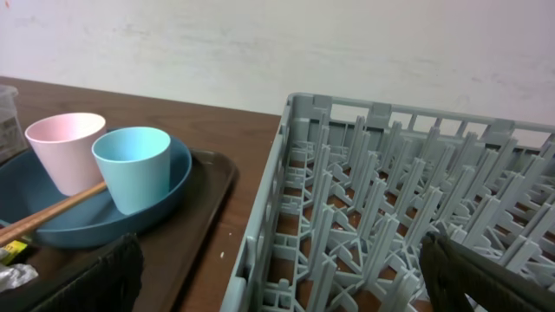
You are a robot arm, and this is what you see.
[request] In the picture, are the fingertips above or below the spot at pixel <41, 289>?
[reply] above
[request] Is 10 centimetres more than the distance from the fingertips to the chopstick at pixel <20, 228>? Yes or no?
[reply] no
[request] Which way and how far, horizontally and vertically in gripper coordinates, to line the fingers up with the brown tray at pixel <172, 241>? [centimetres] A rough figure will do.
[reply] 11 centimetres left, 14 centimetres down
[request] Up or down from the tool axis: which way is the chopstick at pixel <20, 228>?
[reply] down
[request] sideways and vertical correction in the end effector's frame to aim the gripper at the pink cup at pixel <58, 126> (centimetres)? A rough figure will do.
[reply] 26 centimetres left, 4 centimetres down
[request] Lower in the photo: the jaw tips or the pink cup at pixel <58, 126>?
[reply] the jaw tips
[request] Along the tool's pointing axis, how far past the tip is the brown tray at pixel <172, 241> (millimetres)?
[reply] 163 millimetres
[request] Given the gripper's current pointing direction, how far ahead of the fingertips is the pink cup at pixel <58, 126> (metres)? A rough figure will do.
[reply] 0.24 metres
